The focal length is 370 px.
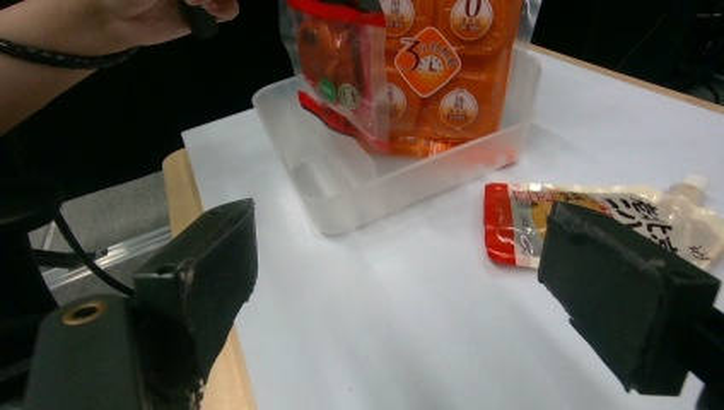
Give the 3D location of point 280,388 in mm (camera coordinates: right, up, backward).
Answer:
(-51, -117, -234)

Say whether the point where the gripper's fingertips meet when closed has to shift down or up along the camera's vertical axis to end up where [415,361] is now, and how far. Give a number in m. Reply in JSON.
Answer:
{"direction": "down", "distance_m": 0.093}

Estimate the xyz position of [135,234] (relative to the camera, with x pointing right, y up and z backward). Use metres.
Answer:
(-0.823, -0.112, -1.347)

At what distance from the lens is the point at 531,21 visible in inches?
12.65

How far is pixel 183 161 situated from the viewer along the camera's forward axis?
48.5cm

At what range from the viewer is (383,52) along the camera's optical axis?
0.23 m

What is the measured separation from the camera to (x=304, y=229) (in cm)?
33.6

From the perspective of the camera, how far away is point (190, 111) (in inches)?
50.41

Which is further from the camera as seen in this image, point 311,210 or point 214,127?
point 214,127

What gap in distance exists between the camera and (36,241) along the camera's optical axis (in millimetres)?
1375

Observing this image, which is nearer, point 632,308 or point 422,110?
point 632,308

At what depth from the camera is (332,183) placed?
37.8 cm

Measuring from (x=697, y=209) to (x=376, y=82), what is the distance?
0.841 feet

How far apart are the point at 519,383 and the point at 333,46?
9.32 inches

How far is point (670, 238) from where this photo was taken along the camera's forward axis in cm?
26.0

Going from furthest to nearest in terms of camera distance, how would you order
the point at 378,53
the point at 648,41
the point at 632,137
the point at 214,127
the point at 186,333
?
the point at 648,41 > the point at 214,127 > the point at 632,137 > the point at 378,53 > the point at 186,333

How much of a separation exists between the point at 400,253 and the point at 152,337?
0.25m

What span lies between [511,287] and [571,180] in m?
0.14

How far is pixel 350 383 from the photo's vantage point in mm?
230

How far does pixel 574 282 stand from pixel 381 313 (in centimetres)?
19.3

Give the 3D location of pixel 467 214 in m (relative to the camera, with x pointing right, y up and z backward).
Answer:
(0.091, -0.009, -0.321)

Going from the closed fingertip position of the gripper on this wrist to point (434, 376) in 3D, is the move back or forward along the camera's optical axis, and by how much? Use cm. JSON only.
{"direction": "forward", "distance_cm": 11.3}

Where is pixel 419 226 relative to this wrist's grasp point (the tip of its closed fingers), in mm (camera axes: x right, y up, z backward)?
(41, -12, -207)

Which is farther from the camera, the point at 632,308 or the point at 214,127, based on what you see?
the point at 214,127

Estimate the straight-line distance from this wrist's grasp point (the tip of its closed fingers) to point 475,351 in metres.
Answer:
0.16

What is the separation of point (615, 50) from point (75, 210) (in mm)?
2123

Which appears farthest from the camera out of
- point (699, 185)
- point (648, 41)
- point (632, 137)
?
point (648, 41)
